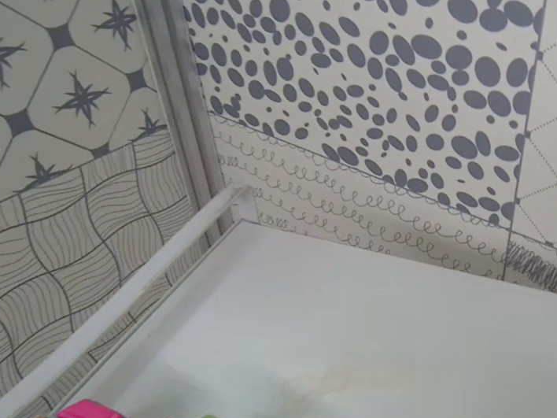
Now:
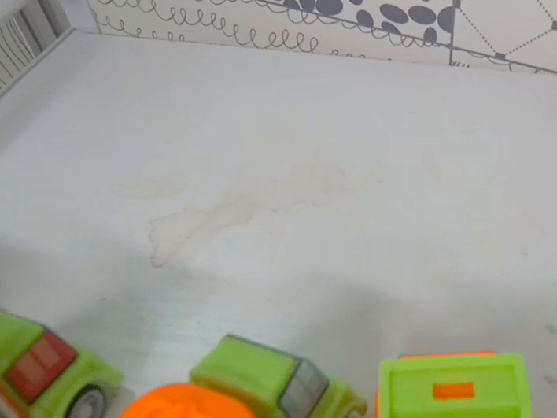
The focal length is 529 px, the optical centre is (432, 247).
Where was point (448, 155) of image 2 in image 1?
[485, 357]
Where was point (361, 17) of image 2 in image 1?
[441, 197]
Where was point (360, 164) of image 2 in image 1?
[423, 355]
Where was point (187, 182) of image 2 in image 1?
[307, 353]
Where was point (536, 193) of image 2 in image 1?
[544, 397]
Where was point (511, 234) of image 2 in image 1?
out of view
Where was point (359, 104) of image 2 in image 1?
[428, 305]
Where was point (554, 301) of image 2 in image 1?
out of view
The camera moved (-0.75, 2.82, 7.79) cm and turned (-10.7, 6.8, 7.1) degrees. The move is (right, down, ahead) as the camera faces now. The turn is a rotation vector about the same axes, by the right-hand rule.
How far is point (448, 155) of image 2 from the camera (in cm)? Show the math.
In image 1: (485, 357)
Lens distortion: small, but non-square pixels can throw off triangulation
Estimated depth ~ 17.7 cm
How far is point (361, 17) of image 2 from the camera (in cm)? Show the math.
In image 1: (441, 197)
Lens distortion: small, but non-square pixels can throw off triangulation
Estimated depth ~ 38.0 cm
